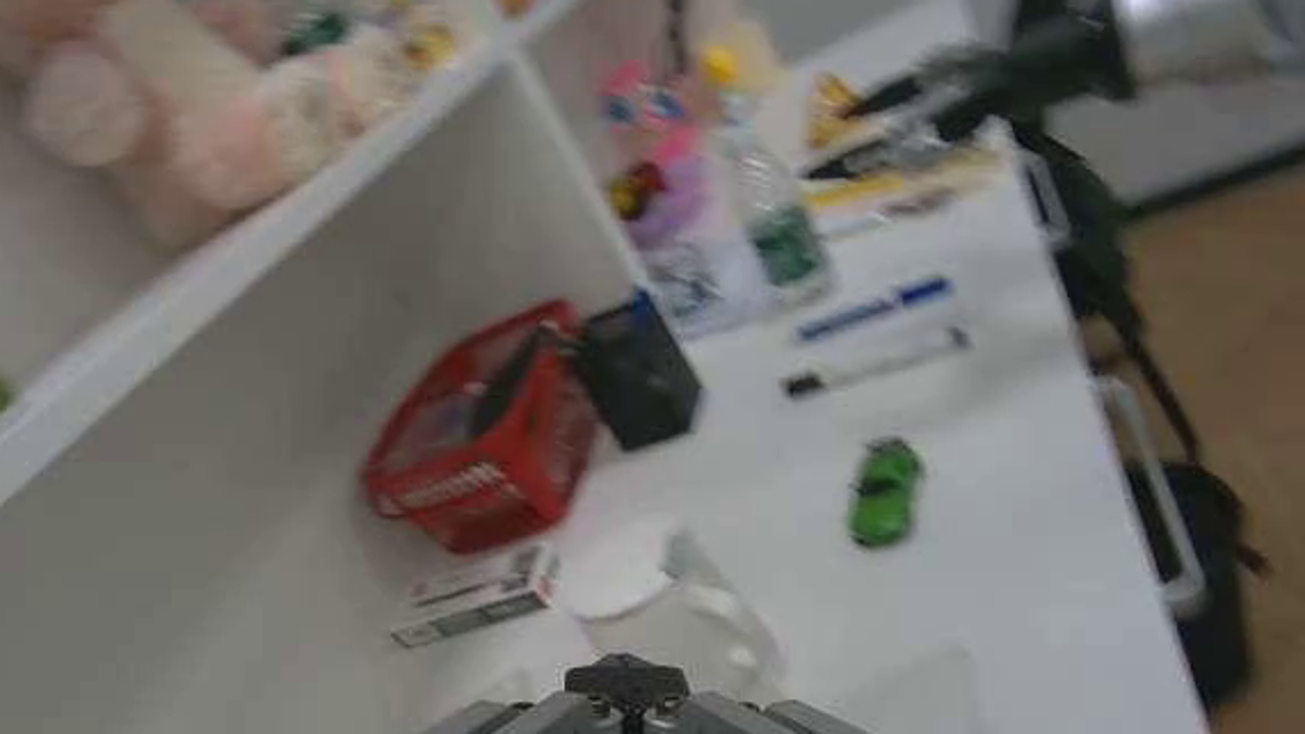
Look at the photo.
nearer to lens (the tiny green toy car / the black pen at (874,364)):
the tiny green toy car
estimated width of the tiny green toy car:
36 millimetres
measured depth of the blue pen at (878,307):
776 millimetres
